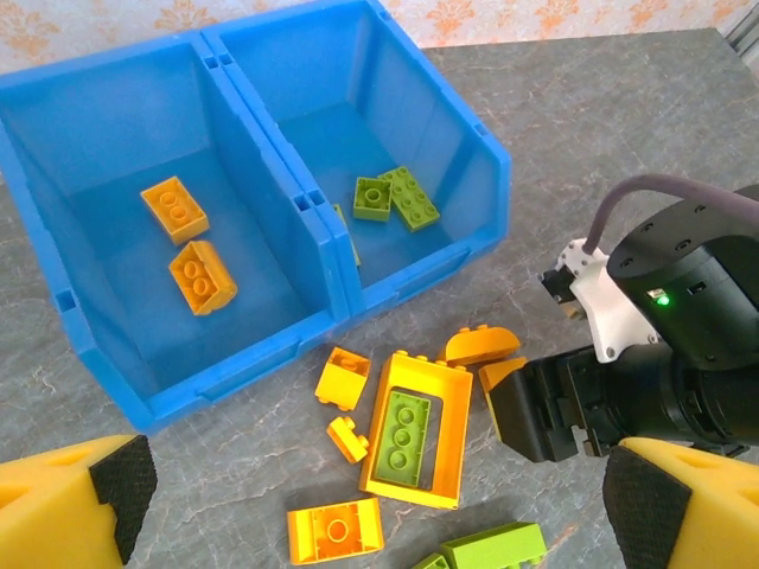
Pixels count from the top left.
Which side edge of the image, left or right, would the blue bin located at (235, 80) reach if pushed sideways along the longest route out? right
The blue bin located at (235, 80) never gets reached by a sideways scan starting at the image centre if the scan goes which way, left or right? right
